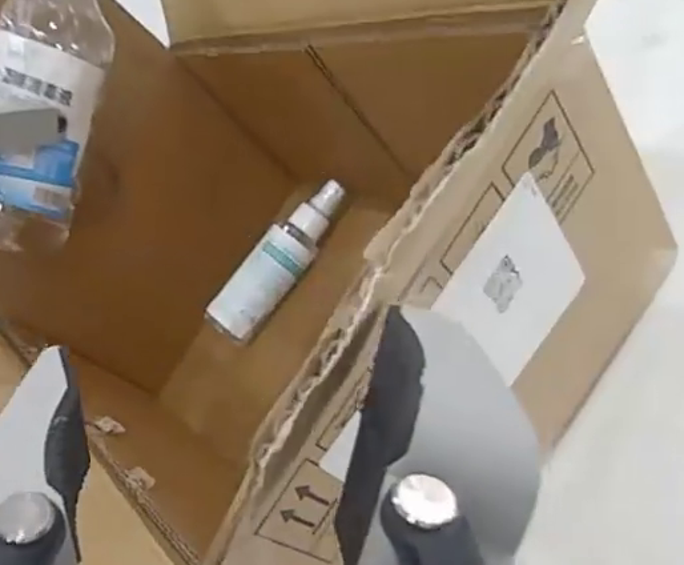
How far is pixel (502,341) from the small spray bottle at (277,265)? It's about 232 mm.
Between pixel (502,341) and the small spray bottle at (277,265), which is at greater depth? The small spray bottle at (277,265) is further away.
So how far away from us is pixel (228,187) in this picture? Depth: 494 mm.
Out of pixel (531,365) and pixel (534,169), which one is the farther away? Pixel (531,365) is further.
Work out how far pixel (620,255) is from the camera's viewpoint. Estimated at 300 mm.
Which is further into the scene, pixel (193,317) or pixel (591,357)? The farther one is pixel (193,317).
